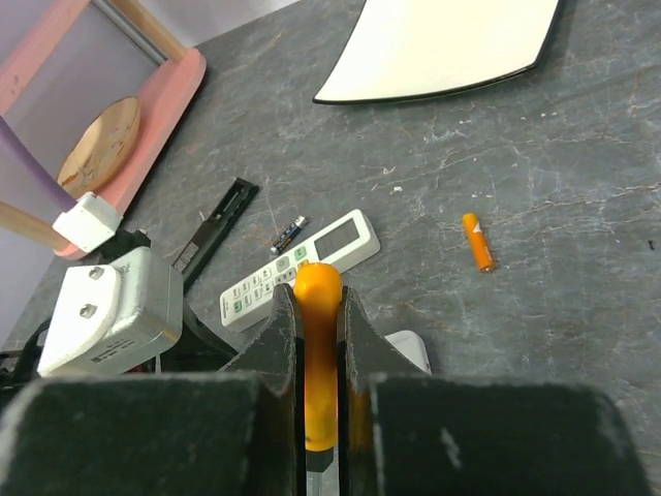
the surface at (23,83) camera depth ... 45.3 centimetres
real distance the small dark battery located at (290,234) to the surface at (553,350) ... 22.4 centimetres
the small dark battery located at (290,234) distance from lens ... 36.3 centimetres
the flat black bar located at (212,241) depth (from camera) ... 41.6 centimetres
point-to-point distance the flat black bar located at (212,241)–the orange battery located at (477,243) ... 26.6 centimetres
